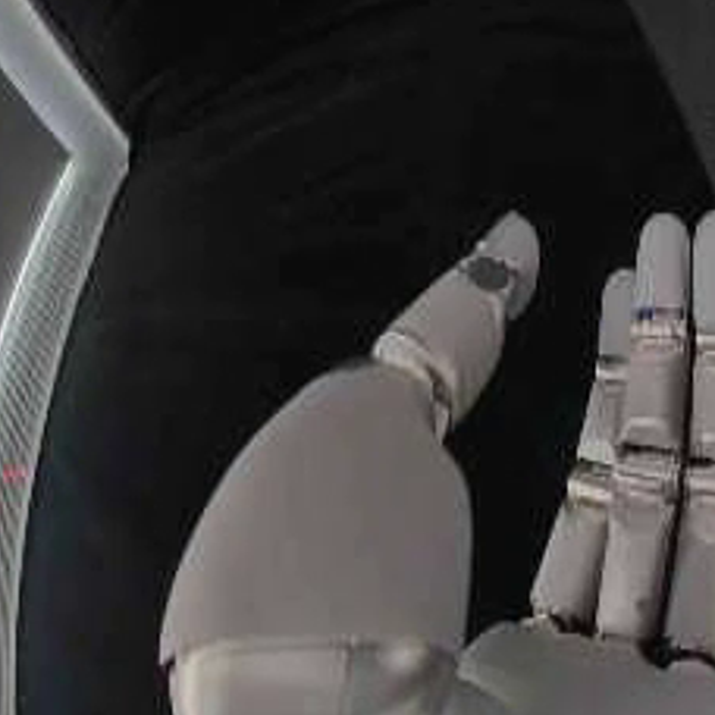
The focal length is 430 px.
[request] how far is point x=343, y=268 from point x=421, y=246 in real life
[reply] 173 millimetres or so.
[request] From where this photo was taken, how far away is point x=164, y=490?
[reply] 893 millimetres, roughly.
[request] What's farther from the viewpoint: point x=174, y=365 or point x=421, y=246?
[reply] Point x=174, y=365 is more distant.
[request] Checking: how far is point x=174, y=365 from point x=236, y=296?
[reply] roughly 204 millimetres
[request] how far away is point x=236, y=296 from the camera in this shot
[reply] Point x=236, y=296 sits about 1027 millimetres away.
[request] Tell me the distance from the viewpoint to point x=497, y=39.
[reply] The depth is 1045 millimetres.
